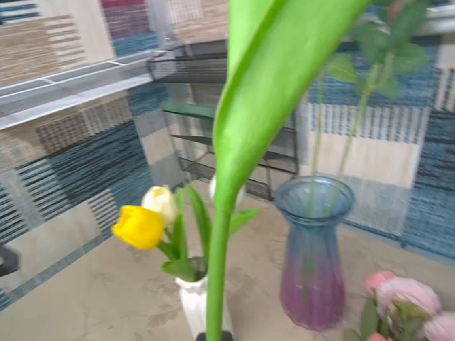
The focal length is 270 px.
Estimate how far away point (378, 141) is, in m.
0.539
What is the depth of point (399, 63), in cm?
33.3
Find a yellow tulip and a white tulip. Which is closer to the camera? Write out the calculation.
Yellow tulip: at (138, 228), depth ~ 23.2 cm
White tulip: at (160, 198), depth ~ 26.5 cm
Depths: 23.2 < 26.5
Closer: yellow tulip
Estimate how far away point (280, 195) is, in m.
0.391
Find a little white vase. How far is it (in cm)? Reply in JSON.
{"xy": [192, 289], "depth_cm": 33.9}
